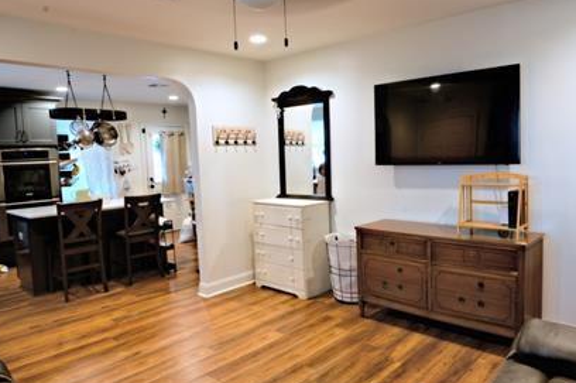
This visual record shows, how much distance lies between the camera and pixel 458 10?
9.85 ft

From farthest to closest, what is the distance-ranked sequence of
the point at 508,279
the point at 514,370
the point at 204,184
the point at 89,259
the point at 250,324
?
the point at 89,259 > the point at 204,184 > the point at 250,324 > the point at 508,279 > the point at 514,370

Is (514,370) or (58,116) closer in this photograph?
(514,370)

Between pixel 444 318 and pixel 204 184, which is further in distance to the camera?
pixel 204 184

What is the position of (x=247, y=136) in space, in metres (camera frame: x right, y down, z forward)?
(-0.44, -0.64, 4.71)

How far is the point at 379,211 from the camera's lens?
3.87 metres

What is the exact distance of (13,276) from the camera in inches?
226

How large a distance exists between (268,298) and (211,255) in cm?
80

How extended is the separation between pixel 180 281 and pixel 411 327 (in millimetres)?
2867

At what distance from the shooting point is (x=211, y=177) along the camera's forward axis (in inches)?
174

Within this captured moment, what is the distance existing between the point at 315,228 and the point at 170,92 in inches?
150

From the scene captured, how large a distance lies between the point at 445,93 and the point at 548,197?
1.13m

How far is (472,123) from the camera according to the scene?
9.87ft

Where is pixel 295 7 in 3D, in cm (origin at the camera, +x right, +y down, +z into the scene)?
(7, -136, 294)

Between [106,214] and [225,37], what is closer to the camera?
[225,37]

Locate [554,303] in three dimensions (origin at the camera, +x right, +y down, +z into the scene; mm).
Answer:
(1997, 837, 2787)

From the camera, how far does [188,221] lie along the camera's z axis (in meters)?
7.45

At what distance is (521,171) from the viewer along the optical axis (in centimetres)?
288

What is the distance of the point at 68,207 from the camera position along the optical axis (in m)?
4.61

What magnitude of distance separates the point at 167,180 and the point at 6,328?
4.47 meters

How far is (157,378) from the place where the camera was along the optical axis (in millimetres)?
2811

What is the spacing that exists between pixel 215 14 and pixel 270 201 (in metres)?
1.96

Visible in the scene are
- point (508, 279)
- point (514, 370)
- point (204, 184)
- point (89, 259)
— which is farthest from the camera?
point (89, 259)
